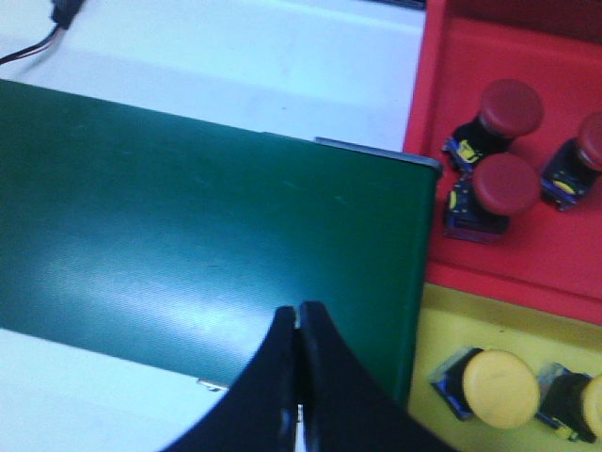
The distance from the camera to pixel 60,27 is 39.8 cm.
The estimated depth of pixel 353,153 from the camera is 28.3 cm.
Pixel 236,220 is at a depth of 27.1 cm.
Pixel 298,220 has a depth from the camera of 27.0 cm.
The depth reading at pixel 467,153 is 31.6 cm.
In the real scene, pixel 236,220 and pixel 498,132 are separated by 16.8 cm, point to point.
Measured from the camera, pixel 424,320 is 32.1 cm away.
